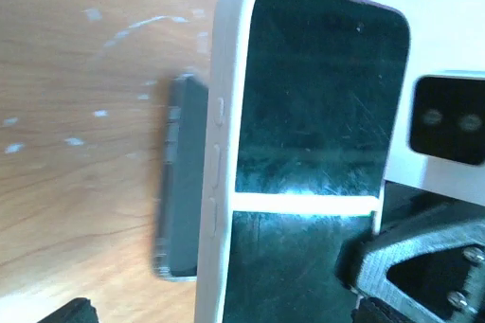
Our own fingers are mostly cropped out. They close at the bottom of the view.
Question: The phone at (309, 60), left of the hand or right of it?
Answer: right

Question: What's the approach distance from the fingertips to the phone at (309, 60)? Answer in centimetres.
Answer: 3.5cm

